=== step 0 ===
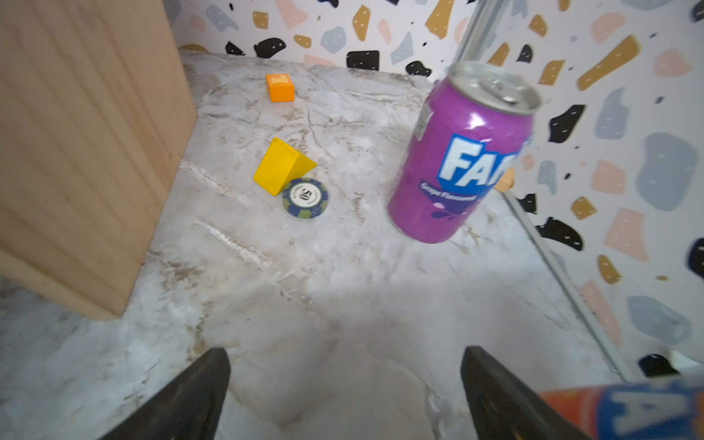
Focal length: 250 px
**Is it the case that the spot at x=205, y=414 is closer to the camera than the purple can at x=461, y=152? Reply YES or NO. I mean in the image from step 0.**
YES.

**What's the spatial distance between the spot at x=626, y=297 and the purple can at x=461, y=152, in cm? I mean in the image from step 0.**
They're about 23.9 cm apart.

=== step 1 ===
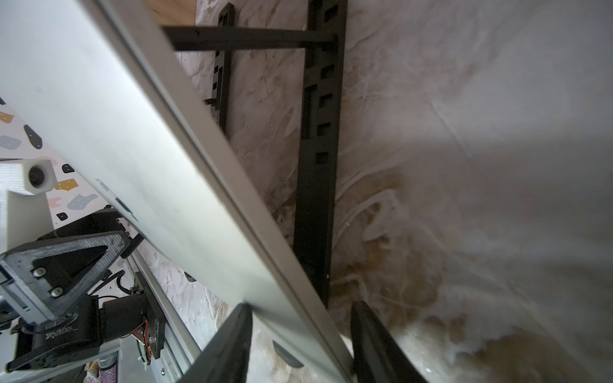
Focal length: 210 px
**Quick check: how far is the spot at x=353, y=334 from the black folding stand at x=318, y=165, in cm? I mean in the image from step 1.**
roughly 8.6 cm

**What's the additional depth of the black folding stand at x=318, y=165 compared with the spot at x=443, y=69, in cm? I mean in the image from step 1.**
I'd say 4.0 cm.

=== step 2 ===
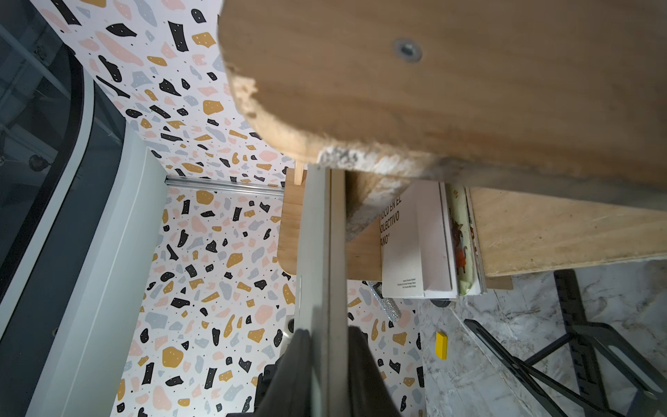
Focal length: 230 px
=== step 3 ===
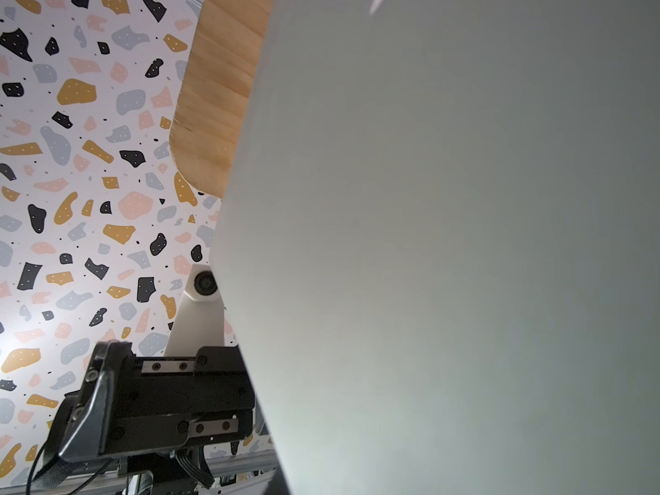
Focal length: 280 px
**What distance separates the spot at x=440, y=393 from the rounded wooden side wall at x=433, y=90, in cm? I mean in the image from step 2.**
It comes to 84.9 cm.

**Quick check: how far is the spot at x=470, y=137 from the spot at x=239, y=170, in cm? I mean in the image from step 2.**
Estimated: 84.5 cm.

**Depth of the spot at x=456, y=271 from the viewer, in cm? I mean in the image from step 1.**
It's roughly 9.2 cm from the lens.

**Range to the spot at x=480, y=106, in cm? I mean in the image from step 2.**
6.9 cm.

